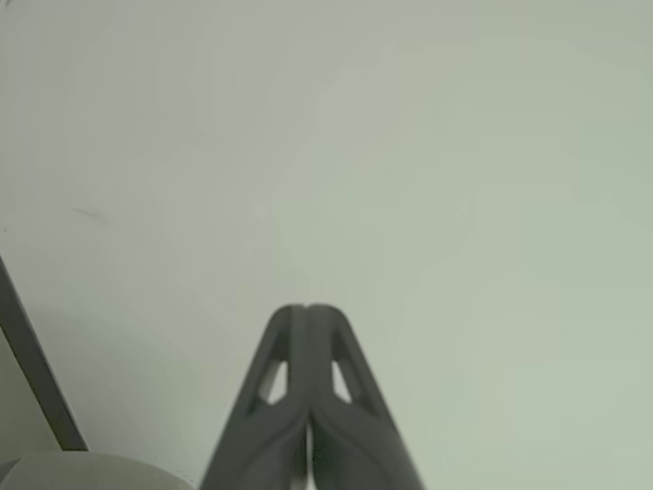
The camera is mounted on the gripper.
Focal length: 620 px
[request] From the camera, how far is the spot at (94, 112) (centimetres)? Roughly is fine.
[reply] I'd estimate 72 cm.
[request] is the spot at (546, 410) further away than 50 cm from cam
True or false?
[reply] true
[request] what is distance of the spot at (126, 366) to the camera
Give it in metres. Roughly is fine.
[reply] The depth is 0.94 m.
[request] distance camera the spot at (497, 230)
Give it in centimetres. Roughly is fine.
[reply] It's 78 cm away.
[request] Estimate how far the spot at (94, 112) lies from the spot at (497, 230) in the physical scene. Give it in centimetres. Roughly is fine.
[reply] I'd say 51 cm.
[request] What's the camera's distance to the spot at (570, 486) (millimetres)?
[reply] The depth is 1053 mm.
